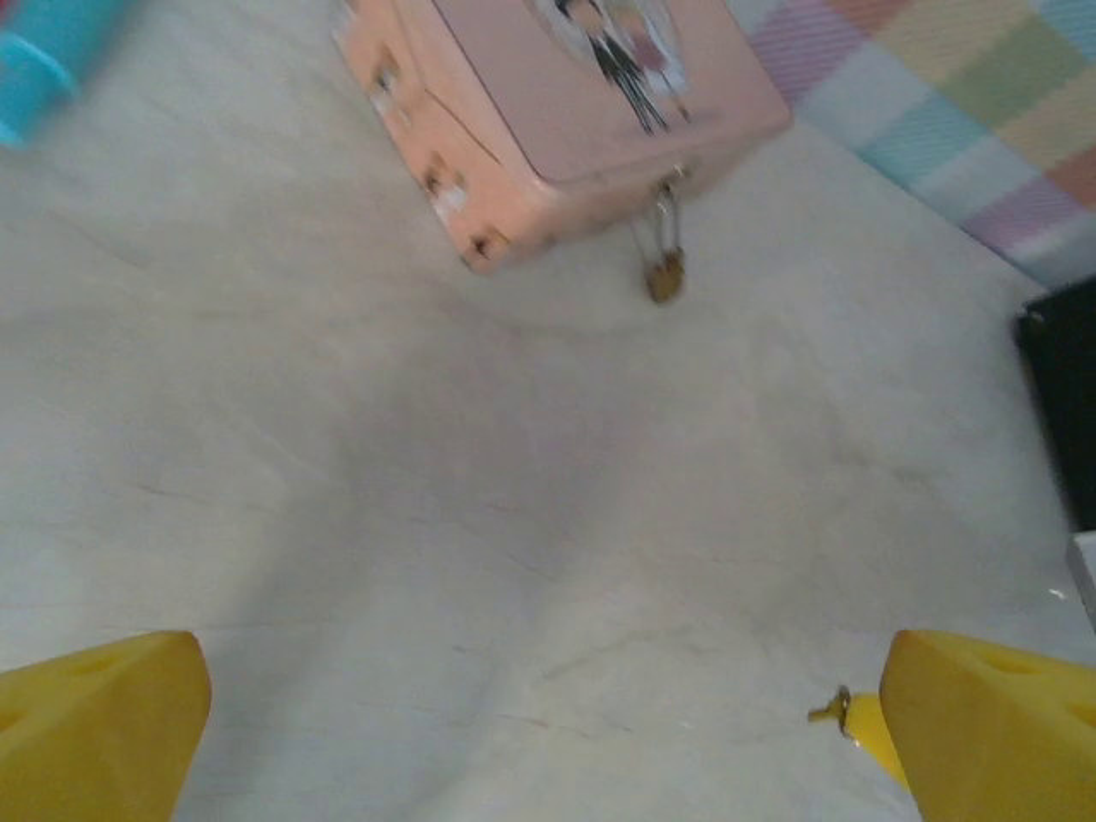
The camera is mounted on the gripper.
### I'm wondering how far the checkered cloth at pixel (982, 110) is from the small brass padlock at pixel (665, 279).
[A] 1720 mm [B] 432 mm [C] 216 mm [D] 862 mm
B

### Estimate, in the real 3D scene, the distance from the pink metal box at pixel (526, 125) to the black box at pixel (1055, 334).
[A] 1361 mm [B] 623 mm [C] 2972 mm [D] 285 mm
B

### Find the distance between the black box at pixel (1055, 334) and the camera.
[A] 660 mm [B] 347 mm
A

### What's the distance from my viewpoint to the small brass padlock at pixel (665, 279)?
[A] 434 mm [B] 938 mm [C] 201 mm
A

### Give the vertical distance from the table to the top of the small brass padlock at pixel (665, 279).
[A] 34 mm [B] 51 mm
B

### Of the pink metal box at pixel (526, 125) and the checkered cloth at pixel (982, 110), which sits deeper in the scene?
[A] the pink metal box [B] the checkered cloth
B

